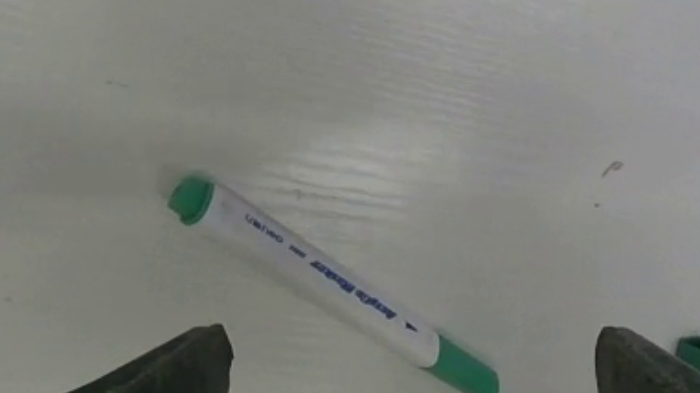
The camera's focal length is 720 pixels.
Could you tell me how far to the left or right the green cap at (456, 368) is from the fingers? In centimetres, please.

right by 1.2 cm

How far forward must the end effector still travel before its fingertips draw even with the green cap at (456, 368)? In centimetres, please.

3.8 cm

